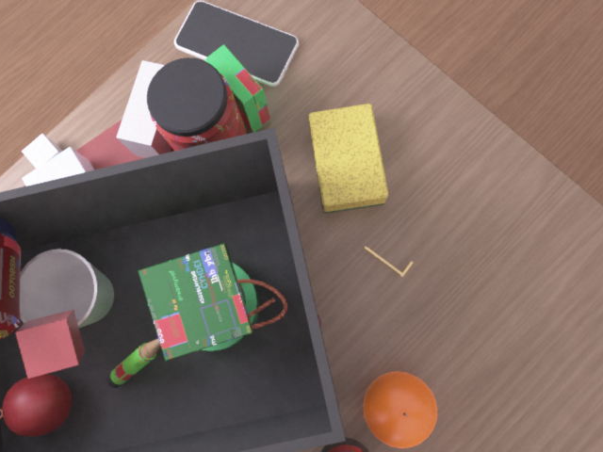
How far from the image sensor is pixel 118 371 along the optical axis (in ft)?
1.821

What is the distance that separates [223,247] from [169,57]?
11.84 inches

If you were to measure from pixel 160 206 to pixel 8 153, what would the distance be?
0.960m

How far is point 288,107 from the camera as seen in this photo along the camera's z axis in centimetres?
64.4

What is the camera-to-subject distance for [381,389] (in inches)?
20.57

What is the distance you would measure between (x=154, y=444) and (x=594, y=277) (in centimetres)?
50.2

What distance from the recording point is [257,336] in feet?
1.930

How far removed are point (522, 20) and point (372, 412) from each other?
1.163m

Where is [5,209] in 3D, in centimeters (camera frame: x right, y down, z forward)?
(-27.2, -1.5, 47.8)

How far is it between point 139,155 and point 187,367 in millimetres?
256

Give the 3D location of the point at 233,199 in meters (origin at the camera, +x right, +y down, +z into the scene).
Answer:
(-0.079, -0.031, 0.611)

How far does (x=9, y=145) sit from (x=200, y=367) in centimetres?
103.5

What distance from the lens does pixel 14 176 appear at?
0.642 metres

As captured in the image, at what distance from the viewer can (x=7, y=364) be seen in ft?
1.945

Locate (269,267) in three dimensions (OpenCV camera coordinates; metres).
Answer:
(-0.036, 0.048, 0.603)

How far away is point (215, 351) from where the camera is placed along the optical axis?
1.925ft

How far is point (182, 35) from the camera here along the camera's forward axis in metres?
0.661

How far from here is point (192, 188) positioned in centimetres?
54.2
